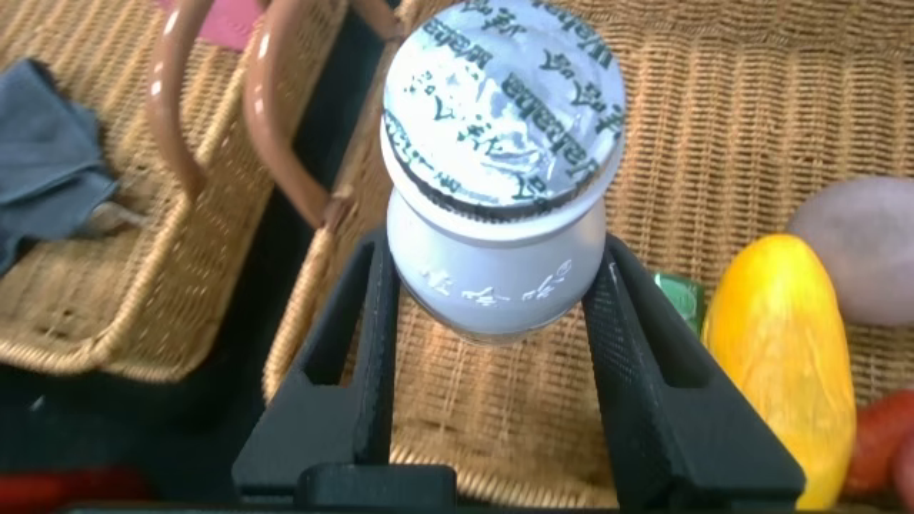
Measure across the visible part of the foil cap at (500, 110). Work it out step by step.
Real size ≈ 3.4 cm
Edge pixels: (384, 110), (624, 110)
Apparent size = 624 − 384 = 240 px
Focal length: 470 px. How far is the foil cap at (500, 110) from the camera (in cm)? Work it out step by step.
Depth = focal length × real size / apparent size = 470 × 3.4 / 240 = 6.7 cm
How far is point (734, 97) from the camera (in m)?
0.28
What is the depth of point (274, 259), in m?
0.28
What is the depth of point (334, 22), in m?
0.33
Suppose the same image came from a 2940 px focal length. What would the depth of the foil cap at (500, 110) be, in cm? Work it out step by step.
Depth = focal length × real size / apparent size = 2940 × 3.4 / 240 = 41.6 cm
